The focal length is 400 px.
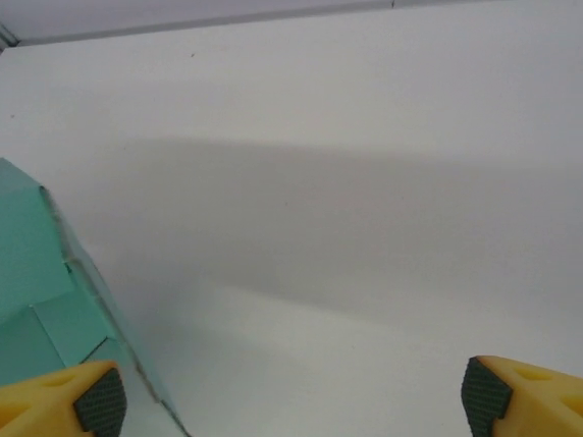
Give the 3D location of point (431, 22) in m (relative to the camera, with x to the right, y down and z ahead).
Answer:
(0.142, -0.198, 0.404)

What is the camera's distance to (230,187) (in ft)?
1.249

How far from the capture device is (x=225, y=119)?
42.9 centimetres

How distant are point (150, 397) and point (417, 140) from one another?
0.302 meters

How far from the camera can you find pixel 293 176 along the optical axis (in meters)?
0.364

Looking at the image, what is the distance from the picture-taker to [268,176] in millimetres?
373

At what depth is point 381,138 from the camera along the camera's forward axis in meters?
0.354

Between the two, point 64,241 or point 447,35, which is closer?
point 64,241

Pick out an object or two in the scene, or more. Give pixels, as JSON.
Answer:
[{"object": "box", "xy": [14, 280]}]

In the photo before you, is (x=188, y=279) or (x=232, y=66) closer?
(x=188, y=279)

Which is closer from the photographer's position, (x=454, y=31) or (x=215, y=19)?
(x=454, y=31)

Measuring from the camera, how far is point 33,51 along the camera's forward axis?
659mm

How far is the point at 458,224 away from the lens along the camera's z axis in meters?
0.295

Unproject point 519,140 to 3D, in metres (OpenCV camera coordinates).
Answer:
(0.179, -0.062, 0.312)

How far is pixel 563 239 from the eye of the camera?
267 millimetres

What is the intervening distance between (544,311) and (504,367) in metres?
0.205

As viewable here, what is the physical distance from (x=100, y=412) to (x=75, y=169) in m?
0.455

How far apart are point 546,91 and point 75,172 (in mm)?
487
